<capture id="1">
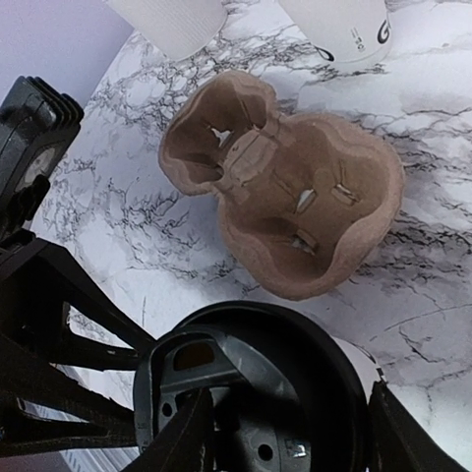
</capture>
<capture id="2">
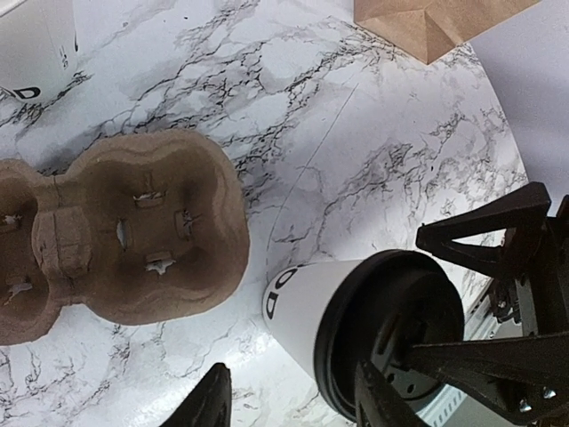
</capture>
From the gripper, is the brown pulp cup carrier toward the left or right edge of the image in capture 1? right
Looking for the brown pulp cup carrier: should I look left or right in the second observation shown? left
